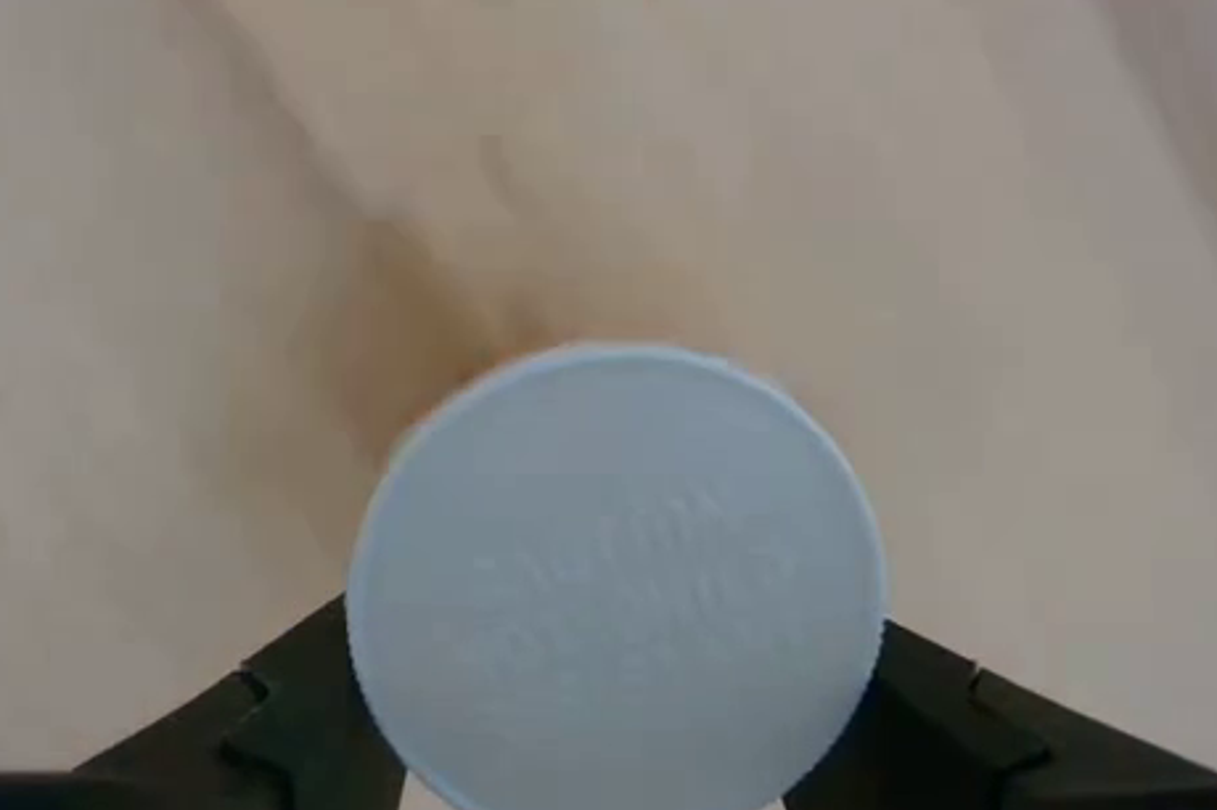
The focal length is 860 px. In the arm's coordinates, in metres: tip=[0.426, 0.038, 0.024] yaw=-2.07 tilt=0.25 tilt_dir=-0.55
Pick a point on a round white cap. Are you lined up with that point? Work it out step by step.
Round white cap: pixel (615, 594)
Where the gripper would land: (592, 591)
Offset right in the image ≈ -0.002 m
Offset up in the image ≈ 0.010 m
Image right, in the arm's axes = (cos(yaw), sin(yaw)) = (cos(-2.07), sin(-2.07)) = (-0.479, -0.878)
Image up, in the arm's axes = (-sin(yaw), cos(yaw)) = (0.878, -0.479)
Move = offset right × image right + offset up × image up = -0.002 × (-0.479, -0.878) + 0.010 × (0.878, -0.479) = (0.010, -0.003) m
New position = tip + move = (0.426, 0.038) + (0.010, -0.003) = (0.436, 0.035) m
Length of the move = √(0.010² + (-0.003)²) = 0.010 m
Lined up (within 0.02 m)? 0.010 < 0.02, so yes
